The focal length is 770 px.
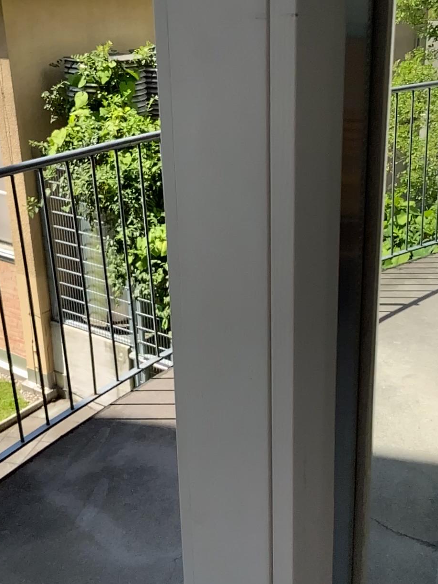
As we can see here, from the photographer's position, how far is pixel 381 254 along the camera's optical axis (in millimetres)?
1337

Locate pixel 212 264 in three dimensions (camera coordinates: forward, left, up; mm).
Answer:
(376, 3, 13)

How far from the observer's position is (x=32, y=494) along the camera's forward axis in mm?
2549

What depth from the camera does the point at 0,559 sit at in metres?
2.26

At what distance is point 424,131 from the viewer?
1246 mm

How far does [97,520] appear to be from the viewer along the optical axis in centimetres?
240

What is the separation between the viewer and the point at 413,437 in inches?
56.1

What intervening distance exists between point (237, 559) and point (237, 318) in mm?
154

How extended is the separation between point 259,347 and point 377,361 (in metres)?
1.12

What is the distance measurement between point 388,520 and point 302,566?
3.97ft

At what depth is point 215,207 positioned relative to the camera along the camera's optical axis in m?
0.36

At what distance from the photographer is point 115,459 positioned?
2.71 meters

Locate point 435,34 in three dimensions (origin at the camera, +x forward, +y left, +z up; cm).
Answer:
(120, -34, 41)

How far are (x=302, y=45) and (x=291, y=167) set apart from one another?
5 centimetres

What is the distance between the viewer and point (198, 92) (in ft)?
1.15

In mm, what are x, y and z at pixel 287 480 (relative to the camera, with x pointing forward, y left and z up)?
(390, -35, -95)

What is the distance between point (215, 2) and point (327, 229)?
0.36 feet
